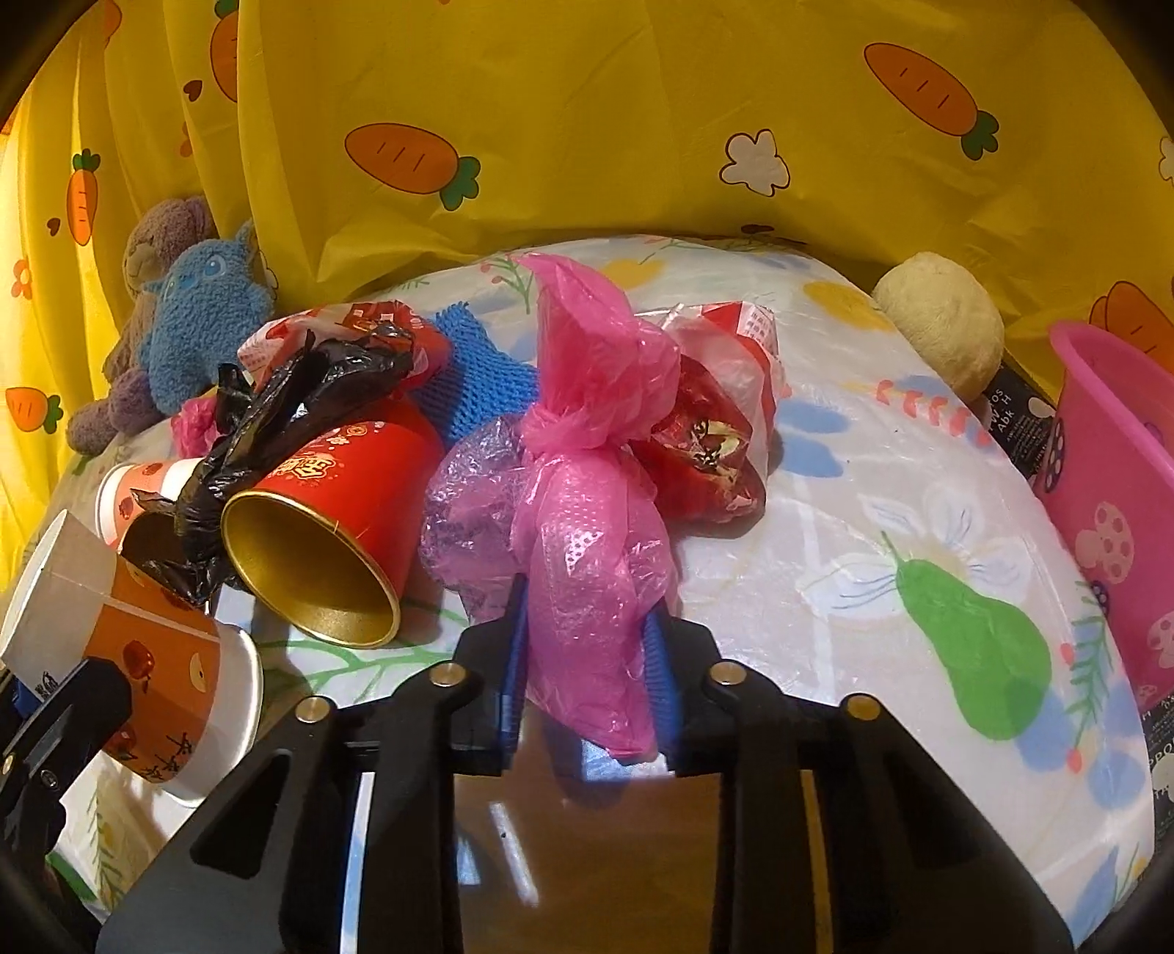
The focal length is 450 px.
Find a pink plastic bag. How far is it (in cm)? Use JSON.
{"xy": [588, 538], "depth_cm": 10.2}
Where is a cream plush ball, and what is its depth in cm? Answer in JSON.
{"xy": [935, 303], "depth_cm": 26.8}
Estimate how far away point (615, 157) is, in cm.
31.8
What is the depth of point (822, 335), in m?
0.253
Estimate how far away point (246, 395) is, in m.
0.210
